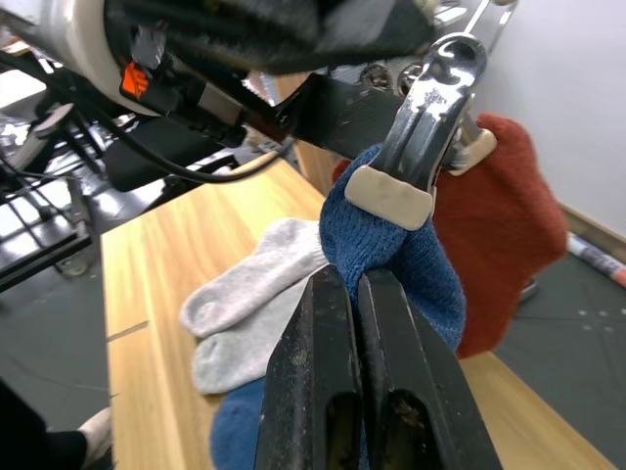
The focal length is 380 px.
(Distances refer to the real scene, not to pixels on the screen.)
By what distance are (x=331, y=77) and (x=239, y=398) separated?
24.5 centimetres

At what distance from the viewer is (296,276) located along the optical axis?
376 mm

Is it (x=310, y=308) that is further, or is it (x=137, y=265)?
(x=137, y=265)

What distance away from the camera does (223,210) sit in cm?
53.2

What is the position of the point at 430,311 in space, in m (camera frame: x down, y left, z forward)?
(0.022, -0.032, 0.105)

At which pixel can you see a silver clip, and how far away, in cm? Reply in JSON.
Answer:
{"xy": [411, 126], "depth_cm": 9.5}

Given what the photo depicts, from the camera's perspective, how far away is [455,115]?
0.314 feet

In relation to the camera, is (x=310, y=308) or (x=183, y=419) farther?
(x=183, y=419)

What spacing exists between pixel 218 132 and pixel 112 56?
45mm

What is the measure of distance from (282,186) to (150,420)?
324mm

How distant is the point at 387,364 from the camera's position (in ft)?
0.202

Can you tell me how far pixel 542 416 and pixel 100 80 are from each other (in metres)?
0.308

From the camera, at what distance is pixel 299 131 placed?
15.6 cm

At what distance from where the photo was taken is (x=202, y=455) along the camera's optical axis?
28.1 cm

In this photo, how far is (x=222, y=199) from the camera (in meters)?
0.554

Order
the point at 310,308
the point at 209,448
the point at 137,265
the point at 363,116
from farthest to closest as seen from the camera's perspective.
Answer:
the point at 137,265 > the point at 209,448 > the point at 363,116 > the point at 310,308

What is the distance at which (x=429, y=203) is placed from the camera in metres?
0.093

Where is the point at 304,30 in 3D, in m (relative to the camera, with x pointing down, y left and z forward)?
(-0.040, 0.002, 0.075)
